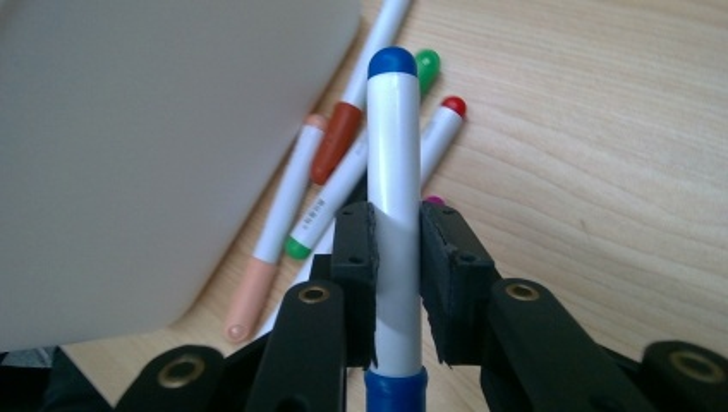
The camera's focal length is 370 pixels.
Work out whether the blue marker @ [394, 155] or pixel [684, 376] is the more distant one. The blue marker @ [394, 155].
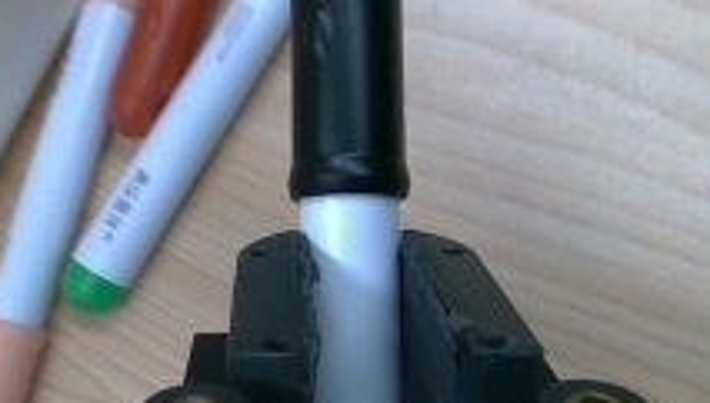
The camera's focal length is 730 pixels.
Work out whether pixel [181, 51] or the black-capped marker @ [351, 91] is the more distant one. Pixel [181, 51].
